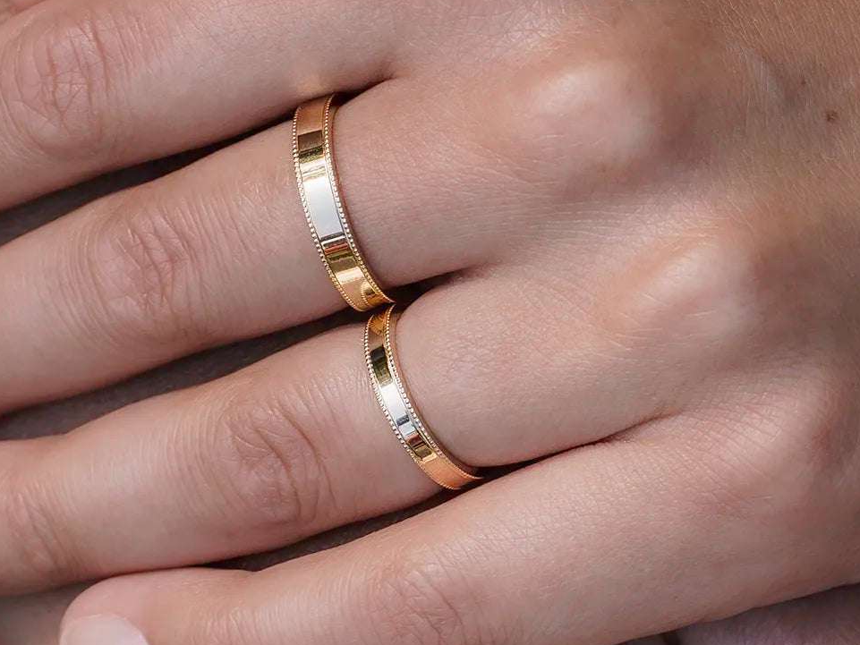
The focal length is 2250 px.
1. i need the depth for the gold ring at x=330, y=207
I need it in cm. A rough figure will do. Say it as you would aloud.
twenty-one centimetres
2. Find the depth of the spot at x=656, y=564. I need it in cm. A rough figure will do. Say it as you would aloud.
twenty-one centimetres
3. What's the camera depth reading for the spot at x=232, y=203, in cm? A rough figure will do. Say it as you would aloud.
twenty-two centimetres
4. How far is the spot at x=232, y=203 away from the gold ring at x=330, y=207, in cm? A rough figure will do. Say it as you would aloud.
one centimetre
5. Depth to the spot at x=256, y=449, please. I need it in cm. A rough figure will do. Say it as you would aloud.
twenty-two centimetres
